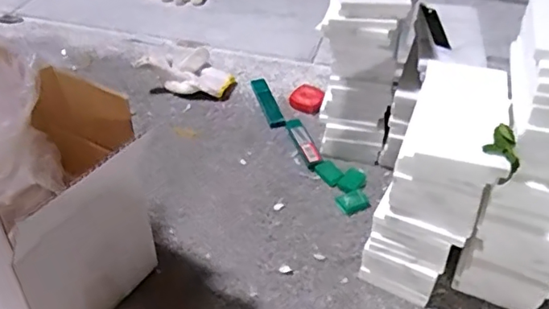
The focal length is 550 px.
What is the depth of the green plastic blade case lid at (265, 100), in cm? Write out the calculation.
Opposite edges: (256, 79), (279, 127)
True size ≈ 8.3 cm
Apparent size = √((279 - 256)² + (127 - 79)²) = 53 px
Depth = focal length · true size / apparent size = 550 · 8.3 / 53 = 86.1 cm
